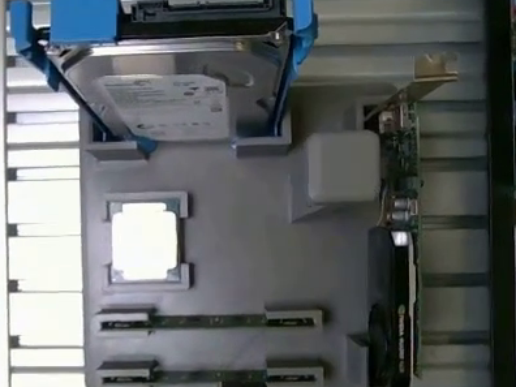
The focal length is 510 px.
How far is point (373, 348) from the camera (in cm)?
30.8
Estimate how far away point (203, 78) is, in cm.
23.1
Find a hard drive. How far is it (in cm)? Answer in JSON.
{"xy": [159, 71], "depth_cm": 22.2}
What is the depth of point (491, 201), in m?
0.33
